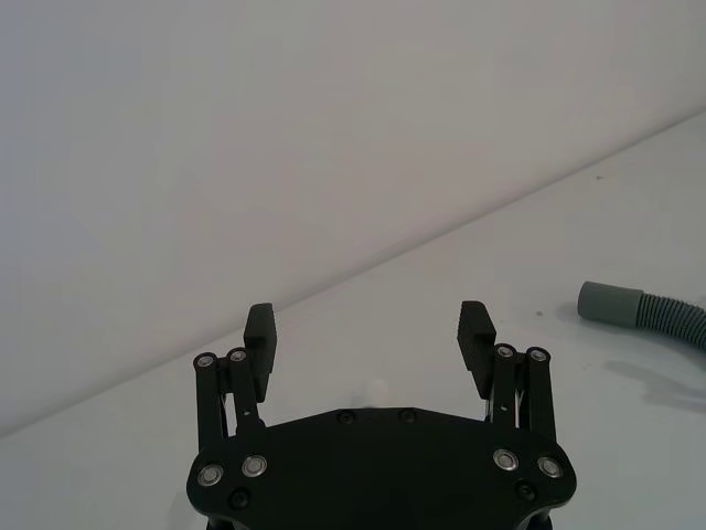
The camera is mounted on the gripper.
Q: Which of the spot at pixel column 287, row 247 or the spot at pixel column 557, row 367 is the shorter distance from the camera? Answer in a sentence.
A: The spot at pixel column 557, row 367 is closest.
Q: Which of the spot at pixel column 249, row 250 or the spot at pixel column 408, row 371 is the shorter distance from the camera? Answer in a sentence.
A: The spot at pixel column 408, row 371 is closest.
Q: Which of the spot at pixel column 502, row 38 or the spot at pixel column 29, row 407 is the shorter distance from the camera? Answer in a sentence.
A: The spot at pixel column 29, row 407 is closest.
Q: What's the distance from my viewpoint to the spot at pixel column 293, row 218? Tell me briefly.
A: Roughly 41.6 centimetres from the viewpoint.
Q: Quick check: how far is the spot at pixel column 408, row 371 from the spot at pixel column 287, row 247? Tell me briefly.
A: Close to 17.1 centimetres.
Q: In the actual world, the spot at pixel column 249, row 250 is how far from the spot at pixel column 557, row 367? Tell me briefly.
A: Looks like 27.7 centimetres.
